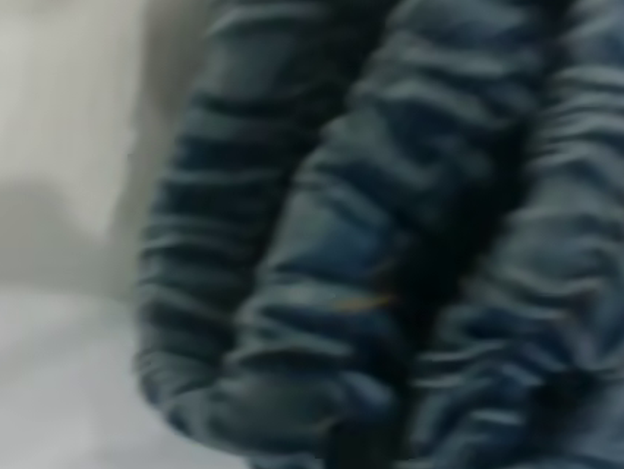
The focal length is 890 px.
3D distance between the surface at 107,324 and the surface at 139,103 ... 58 mm
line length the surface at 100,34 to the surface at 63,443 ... 104 mm
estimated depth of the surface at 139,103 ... 231 mm
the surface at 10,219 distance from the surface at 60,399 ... 48 mm
